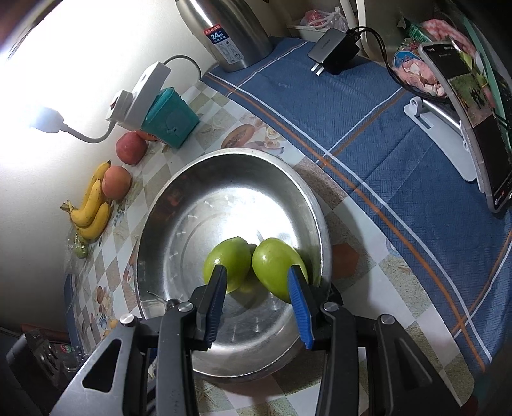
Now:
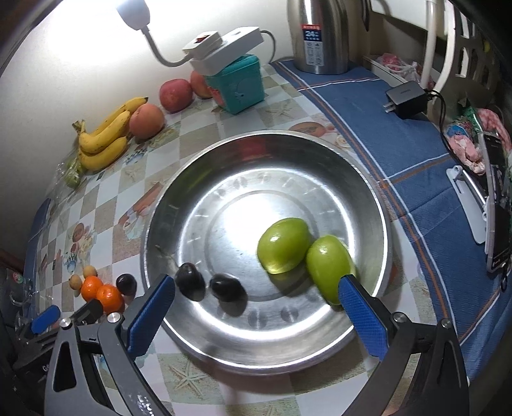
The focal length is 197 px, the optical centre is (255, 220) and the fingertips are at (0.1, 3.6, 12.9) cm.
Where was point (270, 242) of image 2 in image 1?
[215, 265]
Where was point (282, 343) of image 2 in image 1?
[256, 350]
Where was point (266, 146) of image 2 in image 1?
[200, 174]
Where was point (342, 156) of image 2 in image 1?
[260, 156]
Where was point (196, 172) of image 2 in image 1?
[157, 221]
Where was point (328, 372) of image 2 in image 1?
[310, 372]
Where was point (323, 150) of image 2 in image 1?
[243, 158]
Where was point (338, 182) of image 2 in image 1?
[268, 183]
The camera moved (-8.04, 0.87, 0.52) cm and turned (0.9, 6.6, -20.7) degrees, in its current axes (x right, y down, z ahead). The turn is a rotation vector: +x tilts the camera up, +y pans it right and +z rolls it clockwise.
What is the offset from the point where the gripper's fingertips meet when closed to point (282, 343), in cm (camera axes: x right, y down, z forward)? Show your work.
In image 1: (256, 350)
Lens distortion: too large to triangulate
Depth by eye ≈ 13.9 cm
Right of the camera ≈ 2.3 cm
Down from the camera ≈ 10.2 cm
Offset = (right, down, depth) - fingertips = (2.3, 10.2, 13.9) - (0.1, 3.6, 12.9) = (2.2, 6.6, 1.0) cm
Between the fingers? no
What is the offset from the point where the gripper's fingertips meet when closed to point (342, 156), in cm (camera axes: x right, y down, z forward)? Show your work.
In image 1: (260, 156)
Lens distortion: too large to triangulate
Depth by eye ≈ 17.1 cm
Right of the camera ≈ 8.6 cm
Down from the camera ≈ -6.2 cm
Offset = (right, down, depth) - fingertips = (8.6, -6.2, 17.1) - (0.1, 3.6, 12.9) = (8.5, -9.8, 4.2) cm
Between the fingers? no
